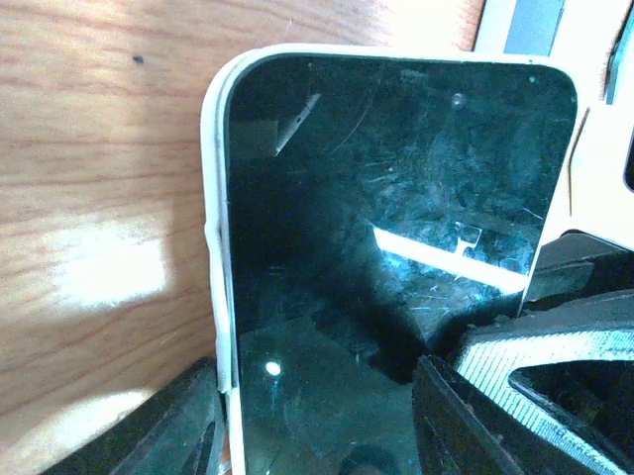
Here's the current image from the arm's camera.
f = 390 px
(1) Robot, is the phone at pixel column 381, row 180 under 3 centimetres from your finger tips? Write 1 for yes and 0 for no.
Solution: 0
